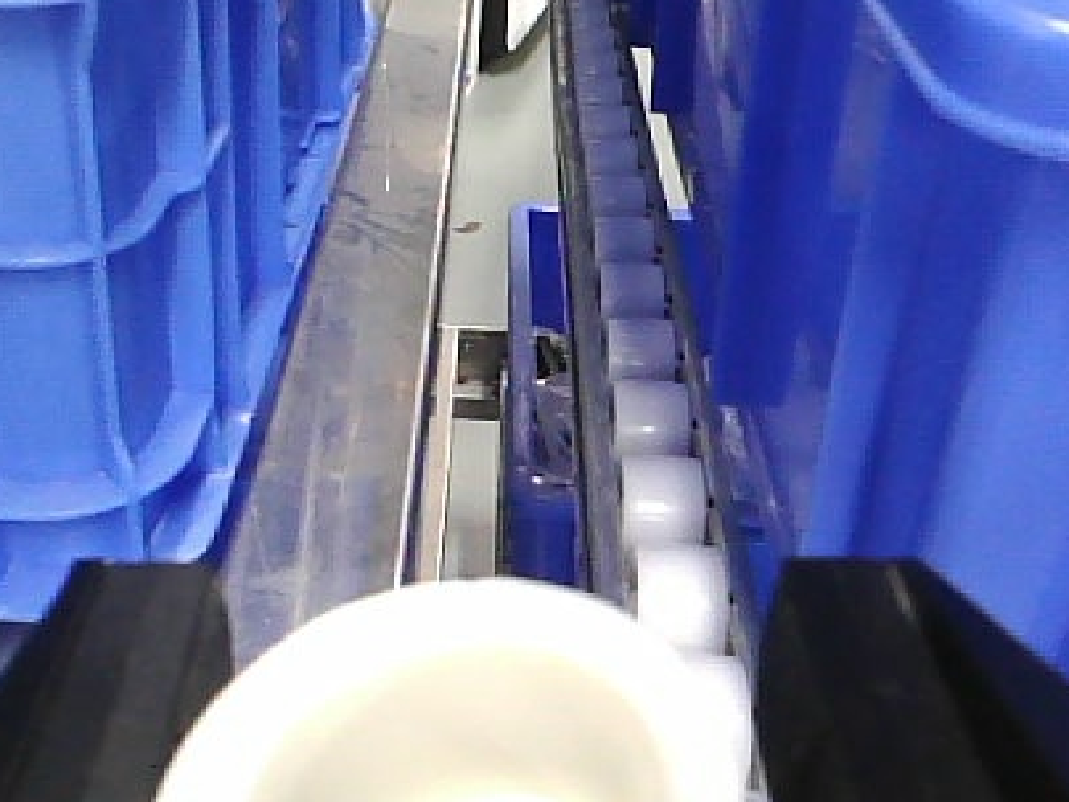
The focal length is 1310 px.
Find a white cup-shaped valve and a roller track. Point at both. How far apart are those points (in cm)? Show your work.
White cup-shaped valve: pixel (453, 792), depth ≈ 9.4 cm
Roller track: pixel (644, 416), depth ≈ 35.7 cm
Gap in the image plane ≈ 4.3 cm
Depth gap = 35.7 − 9.4 = 26.3 cm
Straight-line distance = √(gap in the image plane² + depth gap²) = √(4.3² + 26.3²) = 26.6 cm
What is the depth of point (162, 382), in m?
0.279
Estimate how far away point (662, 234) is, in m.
0.459
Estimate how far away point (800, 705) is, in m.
0.094
